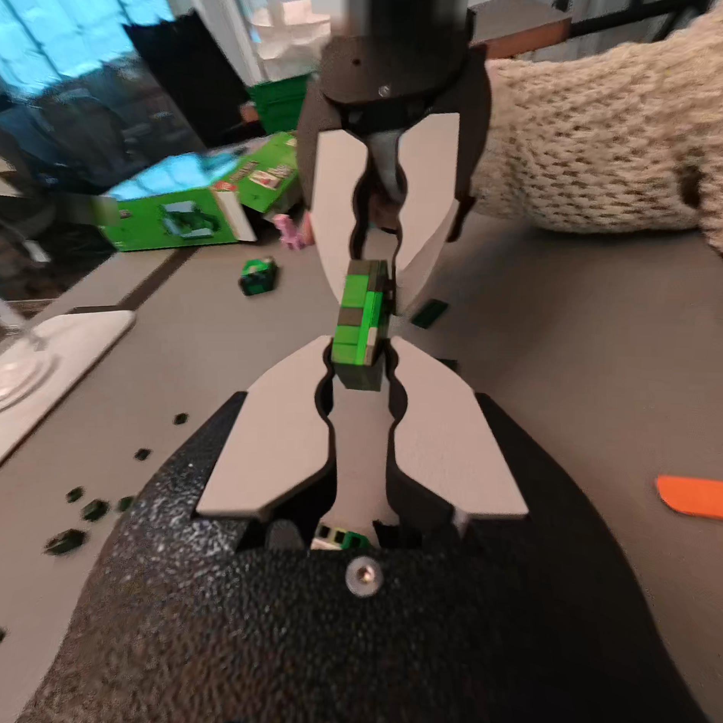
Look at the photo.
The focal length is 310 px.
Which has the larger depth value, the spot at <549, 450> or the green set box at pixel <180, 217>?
The green set box at pixel <180, 217> is the more distant one.
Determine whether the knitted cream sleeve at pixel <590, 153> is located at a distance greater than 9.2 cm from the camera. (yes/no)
Yes.
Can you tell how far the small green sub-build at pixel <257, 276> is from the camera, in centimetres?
33.2 cm.
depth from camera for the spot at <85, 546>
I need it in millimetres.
About 191 mm.
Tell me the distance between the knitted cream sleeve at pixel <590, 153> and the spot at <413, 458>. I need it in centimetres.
Around 27.9 cm, point to point.
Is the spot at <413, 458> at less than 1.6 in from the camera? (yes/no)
No.
